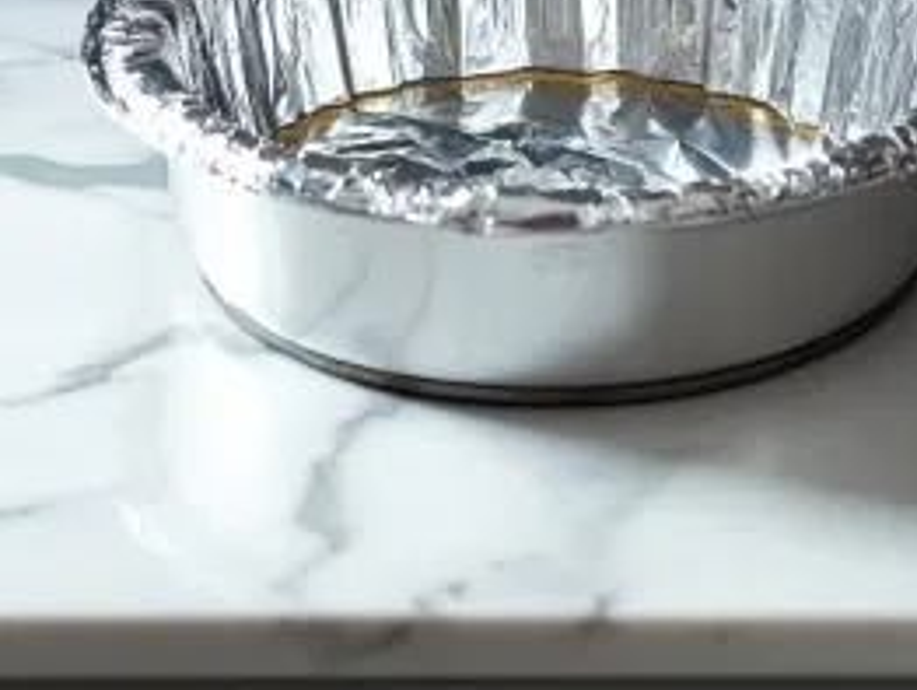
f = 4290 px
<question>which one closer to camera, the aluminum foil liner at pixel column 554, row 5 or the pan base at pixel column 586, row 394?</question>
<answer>the pan base</answer>
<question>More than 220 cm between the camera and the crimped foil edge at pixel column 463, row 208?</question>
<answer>no</answer>
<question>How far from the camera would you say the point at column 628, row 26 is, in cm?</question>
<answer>149.3 cm</answer>
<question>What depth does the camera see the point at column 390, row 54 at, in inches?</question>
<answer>58.3 in</answer>
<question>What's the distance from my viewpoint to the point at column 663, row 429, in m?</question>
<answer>1.253 m</answer>
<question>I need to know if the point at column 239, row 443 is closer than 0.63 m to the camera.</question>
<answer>no</answer>
